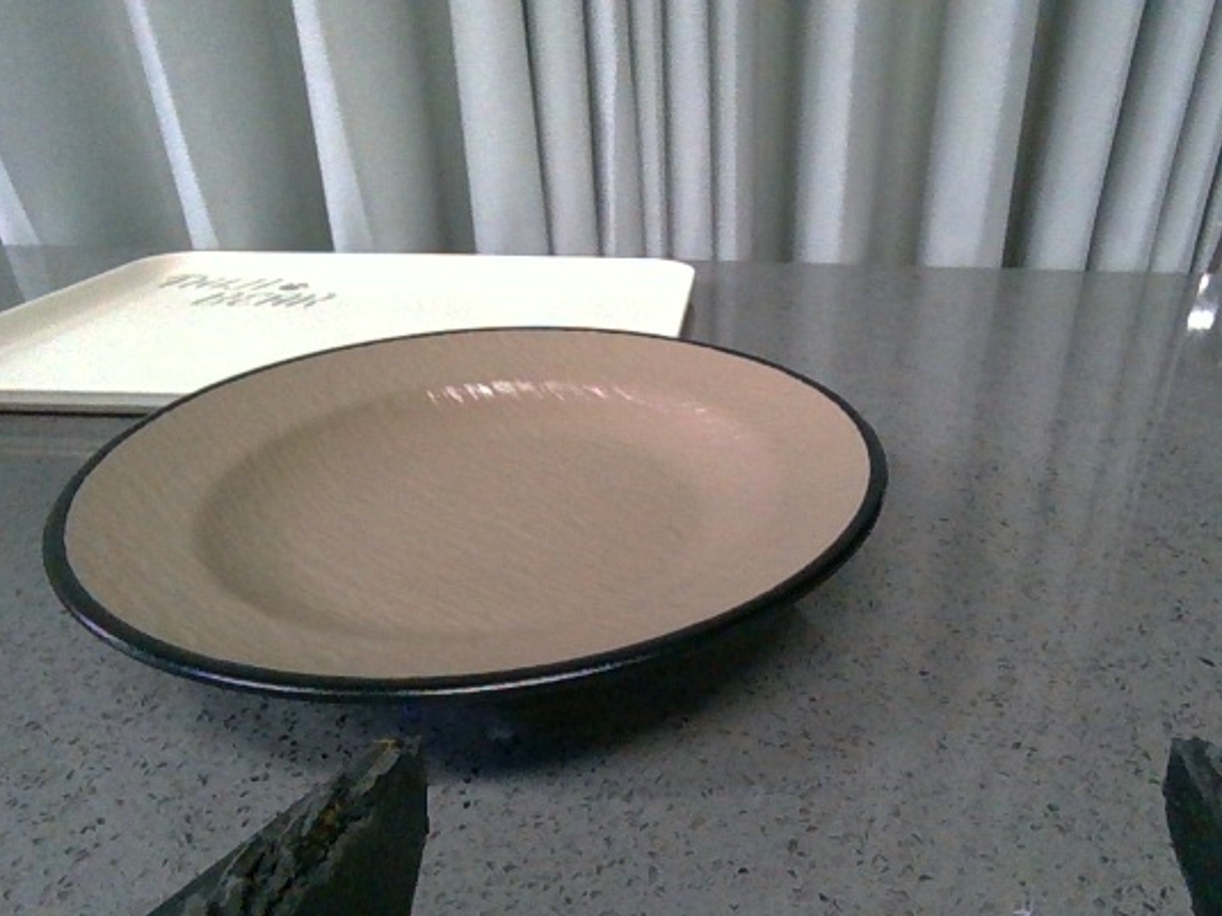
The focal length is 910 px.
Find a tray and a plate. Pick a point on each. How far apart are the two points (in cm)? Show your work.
Tray: at (316, 309), depth ≈ 55.4 cm
Plate: at (476, 489), depth ≈ 30.3 cm
Difference in the image plane ≈ 20.7 cm
Depth difference = 55.4 - 30.3 = 25.1 cm
Total distance = √(difference in the image plane² + depth difference²) = √(20.7² + 25.1²) = 32.5 cm
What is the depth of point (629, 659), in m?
0.182
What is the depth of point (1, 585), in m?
0.285
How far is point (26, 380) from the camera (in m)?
0.443
